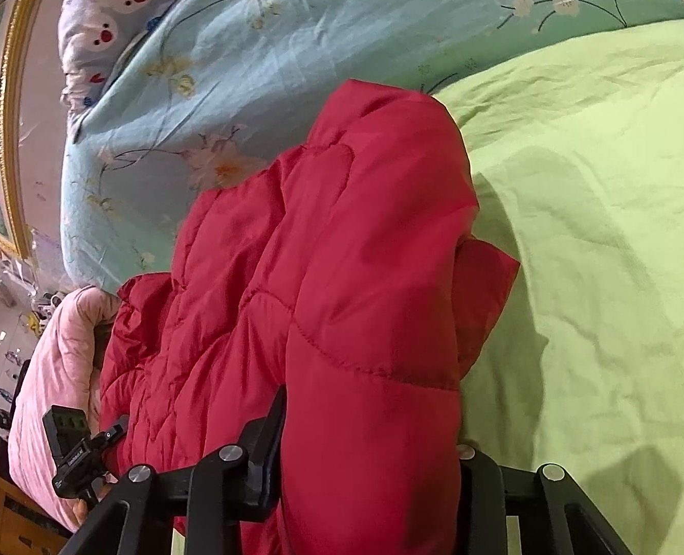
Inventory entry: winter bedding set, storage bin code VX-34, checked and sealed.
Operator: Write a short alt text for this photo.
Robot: A black gripper holds a puffy red quilted item above a bed with pale green and floral bedding.
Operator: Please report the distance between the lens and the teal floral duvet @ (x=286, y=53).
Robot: 0.224 m
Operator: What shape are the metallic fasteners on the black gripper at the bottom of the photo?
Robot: The metallic fasteners are round.
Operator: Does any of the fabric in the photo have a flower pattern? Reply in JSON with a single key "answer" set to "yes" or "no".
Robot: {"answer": "yes"}
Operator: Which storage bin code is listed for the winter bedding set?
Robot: The storage bin code listed is VX-34.
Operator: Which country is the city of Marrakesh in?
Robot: Marrakesh is in Morocco.
